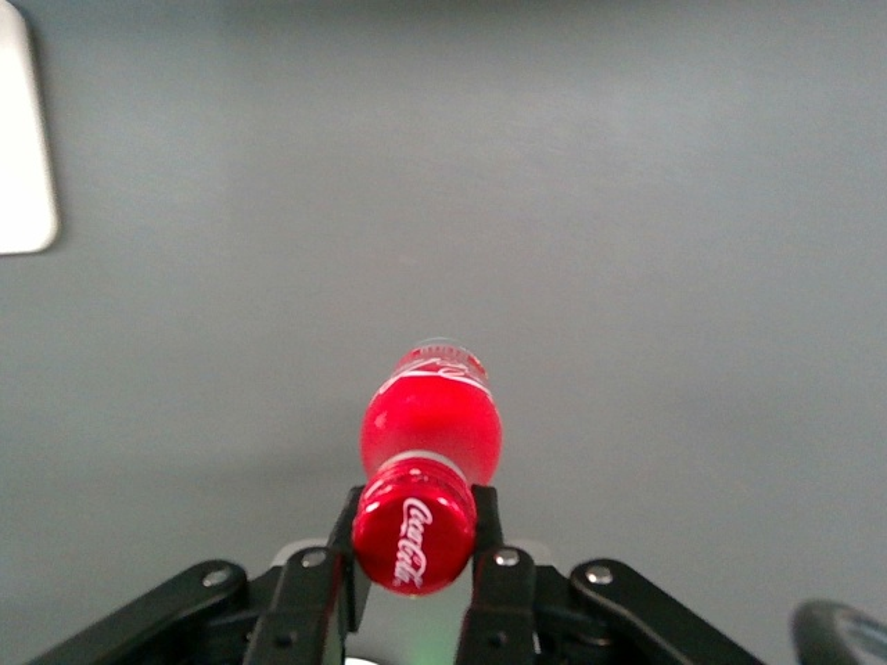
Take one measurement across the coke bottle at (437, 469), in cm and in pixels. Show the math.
Real size ≈ 4.3 cm
Edges: (360, 450), (488, 482)
Size in the image = √((488 − 360)² + (482 − 450)²) = 132 px
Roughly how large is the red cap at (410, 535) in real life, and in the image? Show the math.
Real size ≈ 3.0 cm
Edges: (385, 587), (446, 464)
Size in the image = √((446 − 385)² + (587 − 464)²) = 137 px
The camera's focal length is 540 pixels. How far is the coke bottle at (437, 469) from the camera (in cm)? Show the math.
Distance = focal length × real size ÷ size in the image = 540 × 4.3 ÷ 132 = 17.6 cm
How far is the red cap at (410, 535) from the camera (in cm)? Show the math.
Distance = focal length × real size ÷ size in the image = 540 × 3.0 ÷ 137 = 11.8 cm
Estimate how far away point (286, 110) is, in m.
0.54
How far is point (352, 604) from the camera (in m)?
0.13
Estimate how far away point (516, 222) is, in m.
0.55
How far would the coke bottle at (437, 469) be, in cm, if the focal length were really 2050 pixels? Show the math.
Distance = focal length × real size ÷ size in the image = 2050 × 4.3 ÷ 132 = 66.8 cm
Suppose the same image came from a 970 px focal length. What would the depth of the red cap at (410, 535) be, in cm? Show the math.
Distance = focal length × real size ÷ size in the image = 970 × 3.0 ÷ 137 = 21.2 cm
